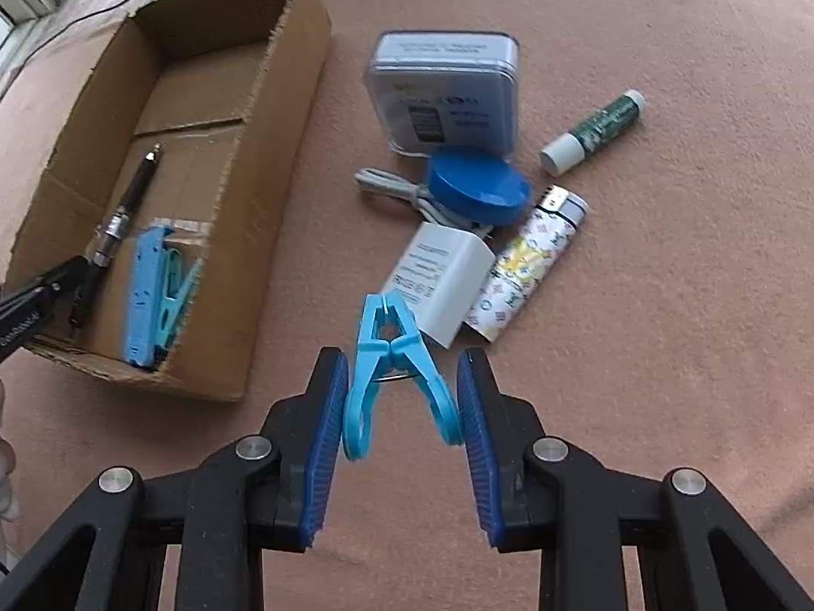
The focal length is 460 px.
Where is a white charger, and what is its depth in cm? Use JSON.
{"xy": [439, 284], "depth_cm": 18.8}
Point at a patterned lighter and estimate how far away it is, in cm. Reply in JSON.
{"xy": [536, 265], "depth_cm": 20.3}
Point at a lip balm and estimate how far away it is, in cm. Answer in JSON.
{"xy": [593, 131], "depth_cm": 21.9}
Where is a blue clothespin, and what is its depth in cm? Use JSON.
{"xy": [394, 370], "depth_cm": 12.0}
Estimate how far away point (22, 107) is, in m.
0.41
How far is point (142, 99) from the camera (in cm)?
31.9
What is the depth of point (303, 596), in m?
0.17
